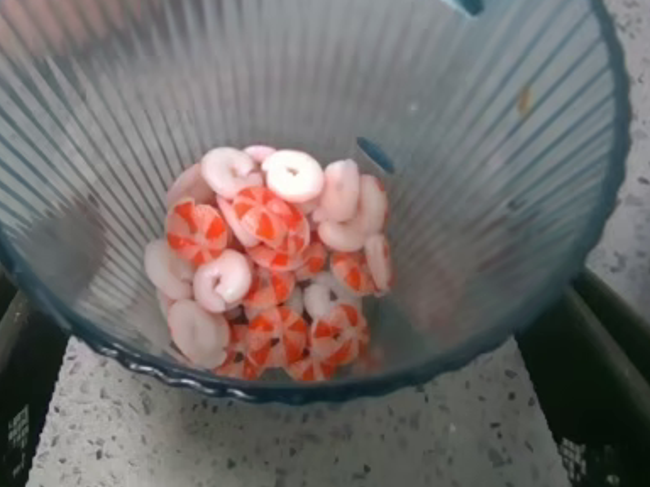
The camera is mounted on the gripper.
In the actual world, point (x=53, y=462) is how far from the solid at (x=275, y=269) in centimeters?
around 8.6 centimeters
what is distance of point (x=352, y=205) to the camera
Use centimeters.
around 13.6 centimeters
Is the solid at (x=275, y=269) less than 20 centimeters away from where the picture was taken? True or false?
true
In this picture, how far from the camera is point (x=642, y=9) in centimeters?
around 21.9 centimeters
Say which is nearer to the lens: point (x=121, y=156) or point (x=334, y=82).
point (x=121, y=156)
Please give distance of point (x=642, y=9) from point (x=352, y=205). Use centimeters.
around 15.6 centimeters
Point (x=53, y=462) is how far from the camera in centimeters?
around 14.3 centimeters
